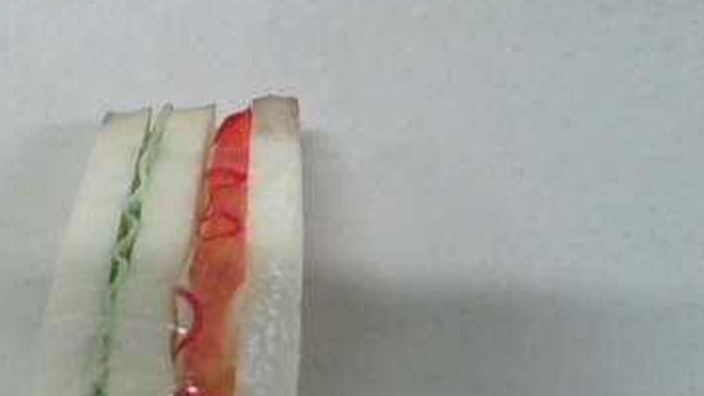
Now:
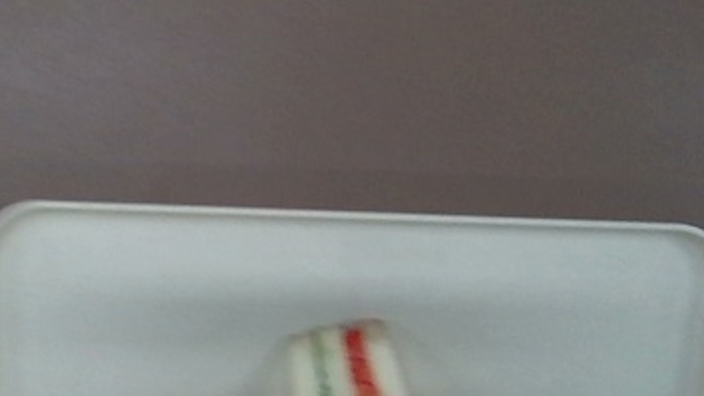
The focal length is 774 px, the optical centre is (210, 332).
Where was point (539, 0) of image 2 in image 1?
out of view
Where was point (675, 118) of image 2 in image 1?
out of view
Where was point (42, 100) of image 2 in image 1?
out of view
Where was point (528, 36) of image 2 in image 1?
out of view
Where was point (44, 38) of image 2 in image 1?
out of view
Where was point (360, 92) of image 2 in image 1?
out of view
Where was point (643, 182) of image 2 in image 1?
out of view
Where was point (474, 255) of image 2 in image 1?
out of view
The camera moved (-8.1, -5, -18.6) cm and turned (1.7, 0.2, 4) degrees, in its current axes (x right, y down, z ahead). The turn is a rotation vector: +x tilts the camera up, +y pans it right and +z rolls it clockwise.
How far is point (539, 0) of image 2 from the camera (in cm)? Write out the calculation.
In image 1: out of view, so can't triangulate
Estimated depth ~ 36.3 cm
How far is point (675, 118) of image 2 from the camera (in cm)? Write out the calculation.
In image 1: out of view, so can't triangulate
Estimated depth ~ 37.5 cm
